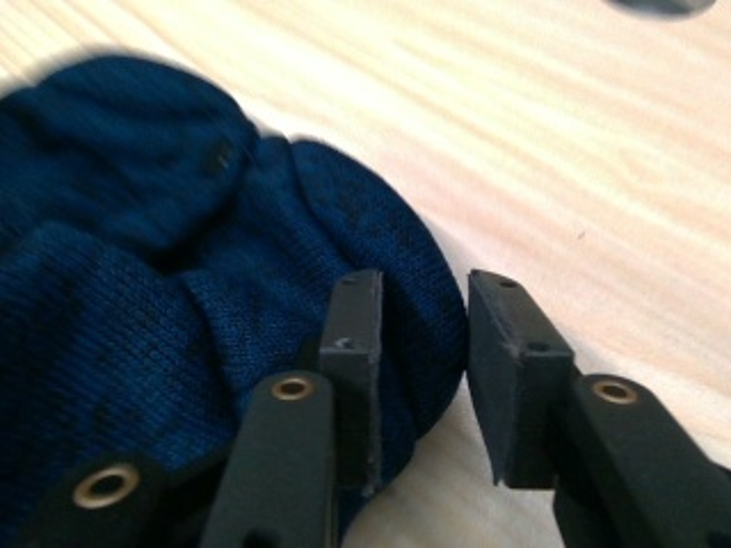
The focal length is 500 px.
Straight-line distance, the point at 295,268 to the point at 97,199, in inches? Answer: I get 2.3 inches.
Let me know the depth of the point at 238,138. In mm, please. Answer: The point at 238,138 sits about 140 millimeters away.
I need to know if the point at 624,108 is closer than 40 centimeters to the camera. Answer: Yes.
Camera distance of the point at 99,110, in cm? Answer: About 15.1 centimeters from the camera.
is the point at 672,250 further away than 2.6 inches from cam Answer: Yes.
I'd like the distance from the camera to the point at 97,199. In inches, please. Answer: Somewhere near 5.1 inches.
